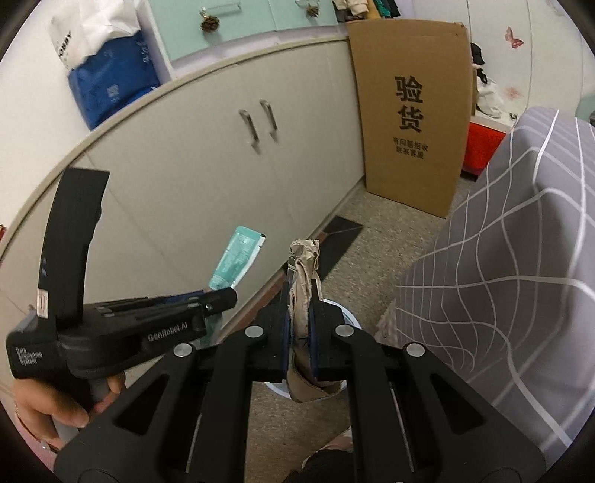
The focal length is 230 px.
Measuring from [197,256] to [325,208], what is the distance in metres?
0.563

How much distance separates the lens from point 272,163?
63.2 centimetres

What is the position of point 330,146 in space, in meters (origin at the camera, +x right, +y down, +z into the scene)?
(0.117, -0.306, 0.808)

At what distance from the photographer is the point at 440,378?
5.0 centimetres

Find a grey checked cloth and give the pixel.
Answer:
[521, 260]

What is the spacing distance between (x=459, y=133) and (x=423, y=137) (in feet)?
0.498

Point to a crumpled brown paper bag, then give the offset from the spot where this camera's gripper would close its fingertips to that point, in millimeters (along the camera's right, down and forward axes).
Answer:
(303, 268), offset (1, -17, -17)

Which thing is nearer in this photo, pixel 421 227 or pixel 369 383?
pixel 369 383

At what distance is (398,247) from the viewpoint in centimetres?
87.3

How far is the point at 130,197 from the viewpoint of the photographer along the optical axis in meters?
0.366

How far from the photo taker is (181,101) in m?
0.372

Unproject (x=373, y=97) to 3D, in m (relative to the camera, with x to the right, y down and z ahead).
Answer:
(0.289, -0.508, 0.751)

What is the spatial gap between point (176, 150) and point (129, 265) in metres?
0.274

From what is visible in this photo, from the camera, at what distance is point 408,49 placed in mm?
519

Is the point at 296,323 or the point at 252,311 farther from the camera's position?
the point at 252,311

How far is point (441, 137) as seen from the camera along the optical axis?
686 millimetres

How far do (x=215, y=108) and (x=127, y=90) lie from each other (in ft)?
0.854

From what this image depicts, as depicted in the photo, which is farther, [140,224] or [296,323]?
[140,224]

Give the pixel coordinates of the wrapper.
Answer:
[238, 256]

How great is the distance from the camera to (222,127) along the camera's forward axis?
0.472m
